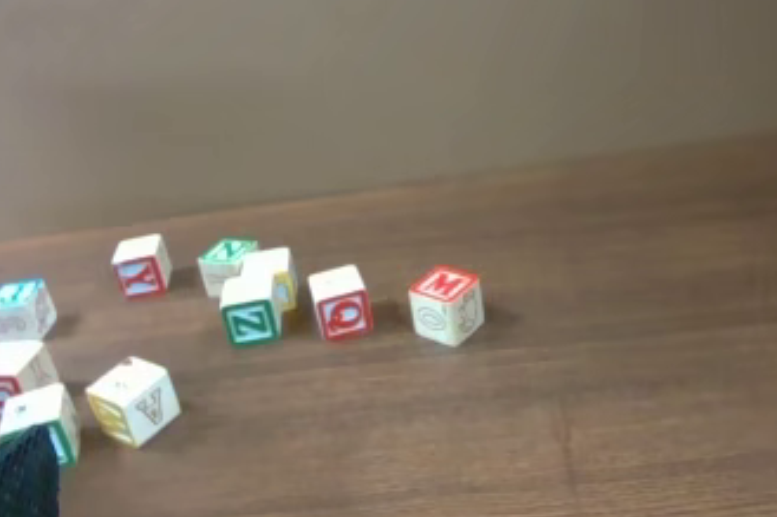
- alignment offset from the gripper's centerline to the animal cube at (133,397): Left 14.8 centimeters, down 17.9 centimeters.
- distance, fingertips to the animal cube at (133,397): 32.8 centimeters.
